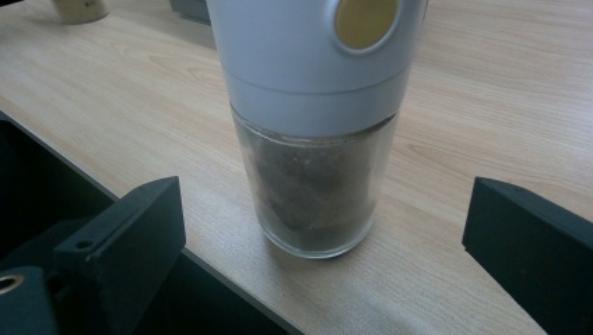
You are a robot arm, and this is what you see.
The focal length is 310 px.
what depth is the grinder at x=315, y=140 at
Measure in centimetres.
7.9
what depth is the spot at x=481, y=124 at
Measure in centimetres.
18.6
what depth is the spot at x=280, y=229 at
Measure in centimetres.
11.8
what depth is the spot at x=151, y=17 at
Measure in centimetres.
35.1
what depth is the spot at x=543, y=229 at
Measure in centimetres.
6.5
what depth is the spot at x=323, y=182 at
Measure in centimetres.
9.2
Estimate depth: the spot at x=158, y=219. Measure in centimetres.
7.6
